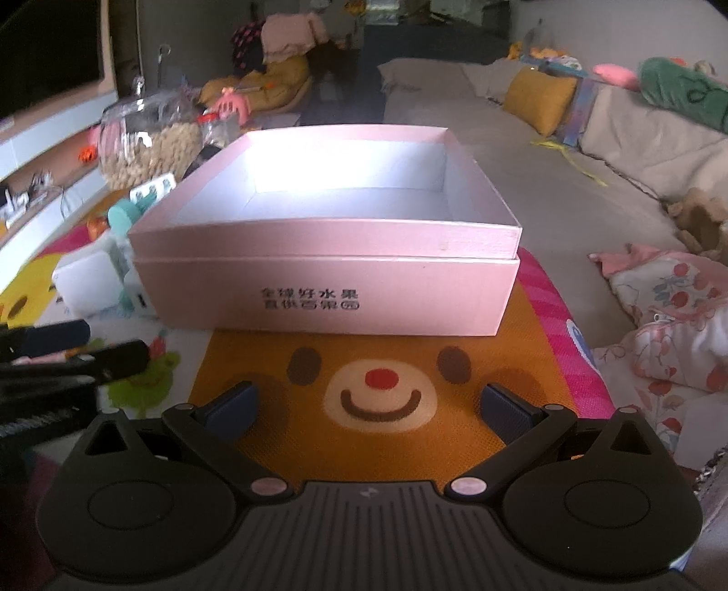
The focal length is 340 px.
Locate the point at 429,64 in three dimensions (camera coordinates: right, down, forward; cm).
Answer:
(36.2, -145.9, 163.7)

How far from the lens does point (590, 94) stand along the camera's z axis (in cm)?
80.1

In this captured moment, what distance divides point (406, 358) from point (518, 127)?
3.949ft

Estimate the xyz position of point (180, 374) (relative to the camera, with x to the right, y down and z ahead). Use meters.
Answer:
(-0.102, 0.037, 0.161)

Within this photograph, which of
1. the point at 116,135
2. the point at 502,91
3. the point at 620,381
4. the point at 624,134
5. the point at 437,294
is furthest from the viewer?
the point at 502,91

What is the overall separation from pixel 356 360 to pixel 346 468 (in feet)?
0.190

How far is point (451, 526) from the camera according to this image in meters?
0.045

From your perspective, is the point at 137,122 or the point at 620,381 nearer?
the point at 620,381

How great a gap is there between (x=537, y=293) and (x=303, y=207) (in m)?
0.206

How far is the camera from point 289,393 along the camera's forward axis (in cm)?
15.6

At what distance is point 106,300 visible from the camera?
0.195 metres

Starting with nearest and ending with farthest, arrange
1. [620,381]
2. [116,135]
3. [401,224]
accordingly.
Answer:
[401,224]
[620,381]
[116,135]

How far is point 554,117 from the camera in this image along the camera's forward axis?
95.8 cm

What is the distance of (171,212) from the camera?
0.177 meters

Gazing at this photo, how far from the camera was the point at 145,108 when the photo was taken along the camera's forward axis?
53.5 centimetres

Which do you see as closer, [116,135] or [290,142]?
[290,142]

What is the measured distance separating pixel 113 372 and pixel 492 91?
2097mm

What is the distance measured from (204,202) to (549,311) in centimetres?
24.7

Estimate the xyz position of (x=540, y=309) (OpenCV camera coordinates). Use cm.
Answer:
(11.0, 0.2, 19.8)

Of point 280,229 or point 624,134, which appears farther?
point 624,134

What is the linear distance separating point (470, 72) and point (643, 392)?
2072mm

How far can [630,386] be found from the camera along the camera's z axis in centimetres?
21.4

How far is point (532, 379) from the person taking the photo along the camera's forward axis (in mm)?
158
